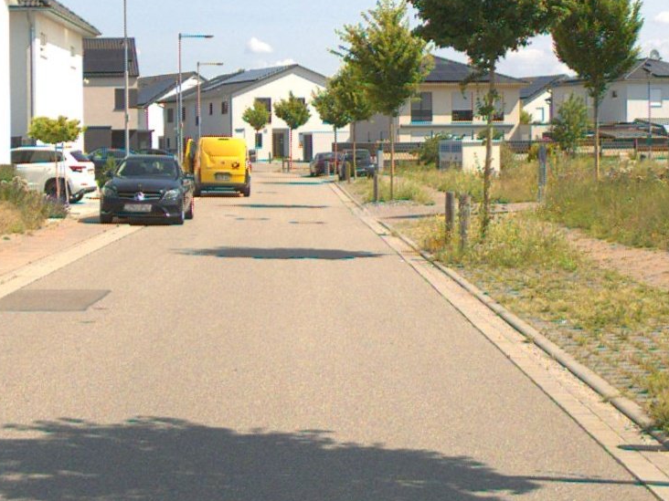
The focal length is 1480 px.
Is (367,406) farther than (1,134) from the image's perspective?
No

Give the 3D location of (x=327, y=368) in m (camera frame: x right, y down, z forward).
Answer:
(-0.05, 0.81, 10.68)

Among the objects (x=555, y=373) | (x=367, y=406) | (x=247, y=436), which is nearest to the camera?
(x=247, y=436)

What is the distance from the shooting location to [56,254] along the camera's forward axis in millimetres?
21901

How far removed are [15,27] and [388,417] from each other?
40.6 m

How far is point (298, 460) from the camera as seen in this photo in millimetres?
7528

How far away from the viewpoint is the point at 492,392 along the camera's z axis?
380 inches

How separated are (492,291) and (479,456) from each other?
8.84m

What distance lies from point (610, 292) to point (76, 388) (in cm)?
730

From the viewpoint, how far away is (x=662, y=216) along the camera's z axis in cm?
2307

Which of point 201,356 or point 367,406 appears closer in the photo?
point 367,406

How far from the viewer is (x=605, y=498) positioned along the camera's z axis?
6903mm

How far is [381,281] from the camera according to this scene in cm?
1788

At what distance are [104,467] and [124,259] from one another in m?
14.2

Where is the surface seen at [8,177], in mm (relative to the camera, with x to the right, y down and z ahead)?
(-7670, -1625, 34490)

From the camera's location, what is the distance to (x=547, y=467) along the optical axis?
291 inches

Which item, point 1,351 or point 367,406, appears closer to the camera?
point 367,406

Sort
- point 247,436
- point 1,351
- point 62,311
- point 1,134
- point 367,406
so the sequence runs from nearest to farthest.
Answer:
point 247,436 → point 367,406 → point 1,351 → point 62,311 → point 1,134

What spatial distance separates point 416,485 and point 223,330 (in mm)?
6060

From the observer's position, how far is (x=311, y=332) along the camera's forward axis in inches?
505

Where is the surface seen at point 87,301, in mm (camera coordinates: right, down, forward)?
(-2556, 505, 15241)

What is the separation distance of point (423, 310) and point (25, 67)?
34.8 meters

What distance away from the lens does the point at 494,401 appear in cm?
934
